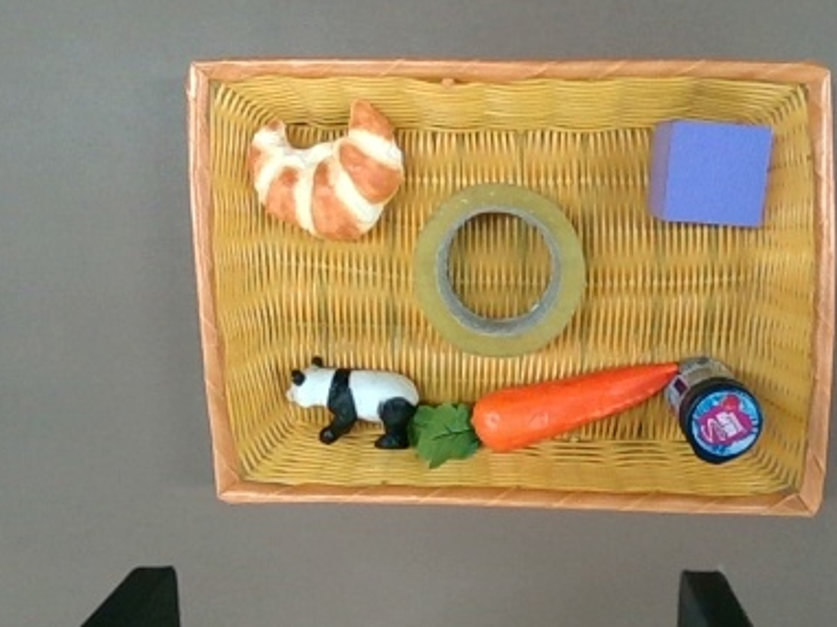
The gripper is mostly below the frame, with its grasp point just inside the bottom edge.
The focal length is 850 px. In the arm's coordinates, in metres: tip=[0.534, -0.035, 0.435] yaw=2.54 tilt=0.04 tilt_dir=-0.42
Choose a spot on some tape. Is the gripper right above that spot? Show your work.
Tape: at (491, 336)
Where the gripper would land: (492, 337)
Gap right in the image ≈ -0.001 m
Gap up in the image ≈ 0.001 m
Image right, in the arm's axes = (cos(yaw), sin(yaw)) = (cos(2.54), sin(2.54)) = (-0.824, 0.566)
Image up, in the arm's axes = (-sin(yaw), cos(yaw)) = (-0.566, -0.824)
Move = gap right × image right + gap up × image up = -0.001 × (-0.824, 0.566) + 0.001 × (-0.566, -0.824) = (0.000, -0.001) m
New position = tip + move = (0.534, -0.035) + (0.000, -0.001) = (0.534, -0.036) m
Distance to move = √(0.000² + (-0.001)²) = 0.001 m
Lined up (within 0.02 m)? 0.001 < 0.02, so yes
